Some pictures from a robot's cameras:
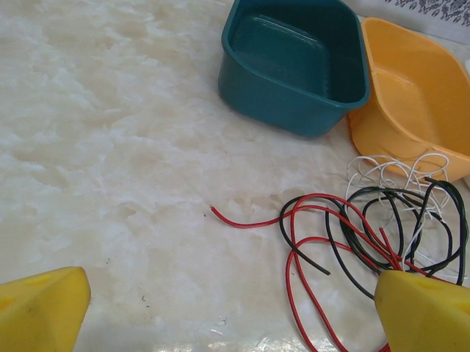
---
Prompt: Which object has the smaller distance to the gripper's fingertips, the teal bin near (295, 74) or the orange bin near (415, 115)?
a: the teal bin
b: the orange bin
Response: a

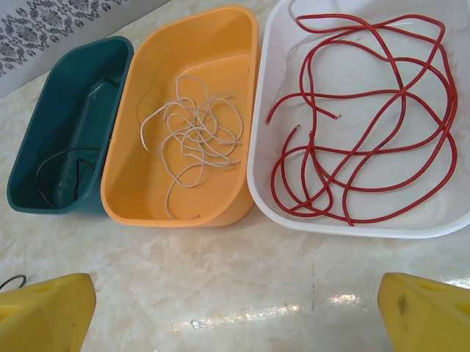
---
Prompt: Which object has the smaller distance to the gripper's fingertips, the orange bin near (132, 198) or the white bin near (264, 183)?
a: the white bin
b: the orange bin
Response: a

